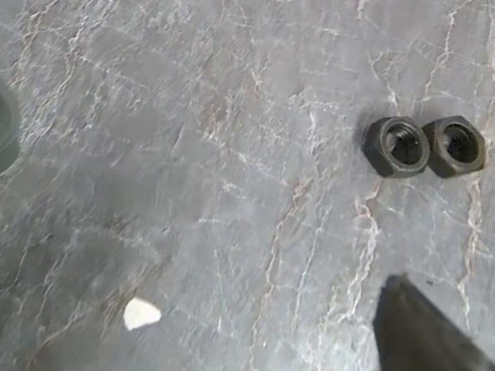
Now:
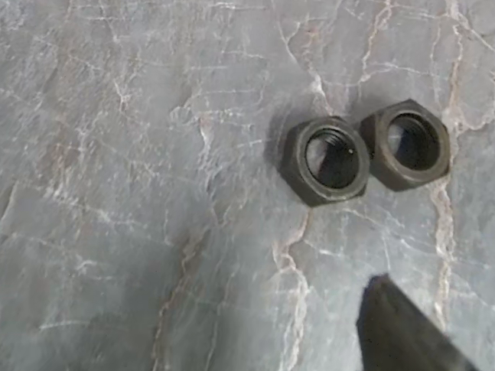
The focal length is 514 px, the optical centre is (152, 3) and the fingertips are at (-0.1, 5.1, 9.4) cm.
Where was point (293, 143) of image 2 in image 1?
[376, 130]
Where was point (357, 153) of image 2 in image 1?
[421, 144]
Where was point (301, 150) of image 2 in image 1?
[383, 135]
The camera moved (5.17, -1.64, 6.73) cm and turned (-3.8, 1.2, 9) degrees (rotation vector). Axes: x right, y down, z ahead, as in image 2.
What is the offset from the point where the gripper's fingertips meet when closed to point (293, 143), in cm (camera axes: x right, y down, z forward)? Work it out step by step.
Same point in image 1: (376, 130)
Lens distortion: small
Without the rotation = (376, 130) rotated by (3.8, -1.2, -9) degrees = (375, 59)
Shift in y = 59 - 143 = -84 px
Pixels from centre = 59 - 3 = 56 px
Depth = (focal length * move down - pixels from centre * move ahead) / shift = (514 * (-1.64) - 56 * 6.73) / (-84) = (-842.96 - 376.88) / (-84) = -1219.84 / (-84) = 14.5 cm
Right of the camera ≈ 4.0 cm
Down from the camera ≈ 3.7 cm
From the fingertips = (right, down, depth) - fingertips = (4.0, 3.7, 14.5) - (-0.1, 5.1, 9.4) = (4.1, -1.4, 5.1) cm
Between the fingers? no
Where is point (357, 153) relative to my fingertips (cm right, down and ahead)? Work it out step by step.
Same point in image 1: (421, 144)
Lens distortion: small
Without the rotation = (421, 144) rotated by (3.8, -1.2, -9) degrees = (420, 65)
Shift in y = 65 - 153 = -88 px
Pixels from centre = 65 - 3 = 62 px
Depth = (focal length * move down - pixels from centre * move ahead) / shift = (514 * (-1.64) - 62 * 6.73) / (-88) = (-842.96 - 417.26) / (-88) = -1260.22 / (-88) = 14.3 cm
Right of the camera ≈ 5.7 cm
Down from the camera ≈ 3.9 cm
From the fingertips = (right, down, depth) - fingertips = (5.7, 3.9, 14.3) - (-0.1, 5.1, 9.4) = (5.8, -1.2, 4.9) cm
Between the fingers? no
